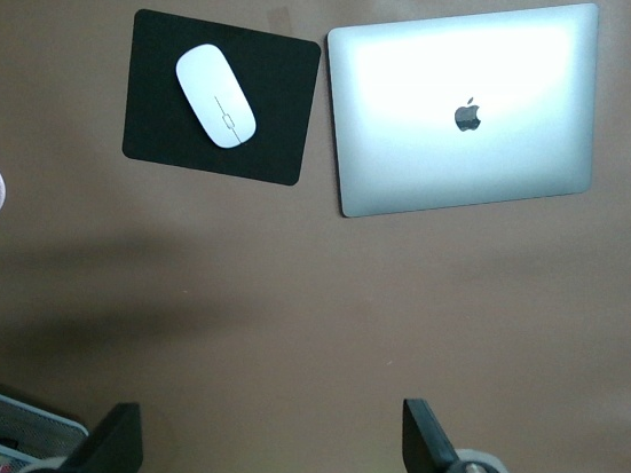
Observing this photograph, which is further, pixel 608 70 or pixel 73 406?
pixel 73 406

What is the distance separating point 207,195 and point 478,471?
18.15 inches

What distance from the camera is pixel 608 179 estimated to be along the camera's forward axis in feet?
1.792

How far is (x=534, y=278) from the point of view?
570mm

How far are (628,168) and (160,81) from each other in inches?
22.07

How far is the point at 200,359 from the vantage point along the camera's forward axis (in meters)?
0.566

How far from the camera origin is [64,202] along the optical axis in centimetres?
51.3

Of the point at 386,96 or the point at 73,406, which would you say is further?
the point at 73,406

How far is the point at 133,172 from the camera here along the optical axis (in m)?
0.510

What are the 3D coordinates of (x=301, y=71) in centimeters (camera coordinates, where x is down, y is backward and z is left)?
(-18.4, -49.8, 1.6)

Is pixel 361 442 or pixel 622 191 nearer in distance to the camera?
pixel 622 191

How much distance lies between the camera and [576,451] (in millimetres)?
631

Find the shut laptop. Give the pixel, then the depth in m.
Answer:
(465, 112), 0.512 m

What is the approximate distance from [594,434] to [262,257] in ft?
1.738

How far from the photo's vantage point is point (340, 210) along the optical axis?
53.5cm

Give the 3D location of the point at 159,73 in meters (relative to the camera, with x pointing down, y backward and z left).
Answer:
(-0.181, -0.489, 0.173)

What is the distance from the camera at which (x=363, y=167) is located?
519 mm

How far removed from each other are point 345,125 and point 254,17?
152mm
